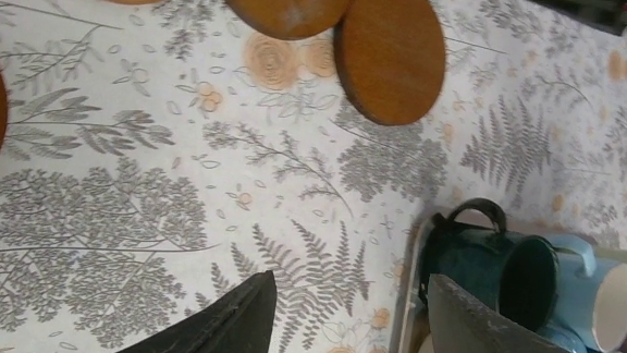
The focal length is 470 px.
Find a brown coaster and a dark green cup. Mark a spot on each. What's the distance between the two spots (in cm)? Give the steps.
Brown coaster: at (390, 53), depth ≈ 35.3 cm
Dark green cup: at (499, 263), depth ≈ 35.5 cm
Offset in the image plane ≈ 17.8 cm
Depth offset = 35.5 - 35.3 = 0.2 cm
Distance = sqrt(offset in the image plane^2 + depth offset^2) = sqrt(17.8^2 + 0.2^2) = 17.8 cm
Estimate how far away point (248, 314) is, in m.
0.110
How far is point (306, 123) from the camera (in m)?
0.329
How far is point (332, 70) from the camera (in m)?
0.337
